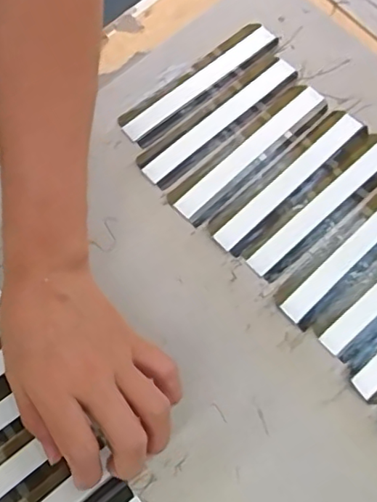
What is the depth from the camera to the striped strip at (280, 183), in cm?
39.9
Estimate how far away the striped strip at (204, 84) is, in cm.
43.0
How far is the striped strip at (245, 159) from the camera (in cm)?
40.8
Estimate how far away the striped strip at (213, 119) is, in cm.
41.7
